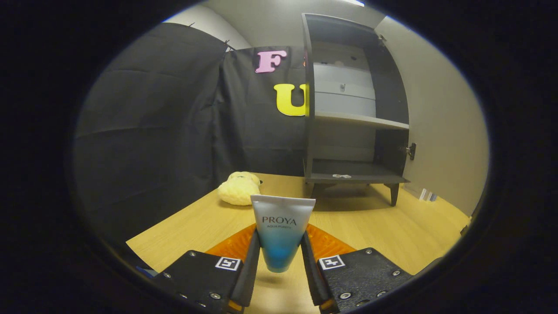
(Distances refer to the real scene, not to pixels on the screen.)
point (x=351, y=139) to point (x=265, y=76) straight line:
78.4 centimeters
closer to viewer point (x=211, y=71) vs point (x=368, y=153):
point (x=368, y=153)
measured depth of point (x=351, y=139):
59.0 centimeters
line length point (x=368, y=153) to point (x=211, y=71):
120.4 centimeters
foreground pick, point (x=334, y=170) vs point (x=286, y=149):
point (x=334, y=170)
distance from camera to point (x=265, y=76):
85.7 centimeters
